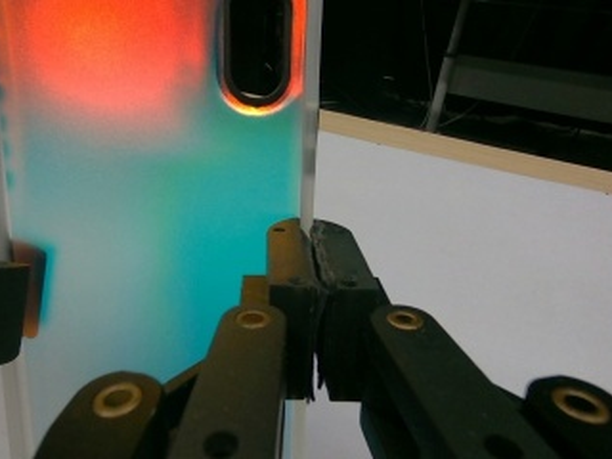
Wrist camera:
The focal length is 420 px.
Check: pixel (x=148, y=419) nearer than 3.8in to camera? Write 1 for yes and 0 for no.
1

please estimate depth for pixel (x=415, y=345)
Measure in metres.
0.067m

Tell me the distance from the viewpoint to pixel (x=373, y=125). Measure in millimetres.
509mm

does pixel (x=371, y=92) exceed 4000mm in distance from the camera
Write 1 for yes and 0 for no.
0

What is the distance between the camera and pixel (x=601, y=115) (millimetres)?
1504mm

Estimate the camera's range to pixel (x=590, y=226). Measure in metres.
0.342m

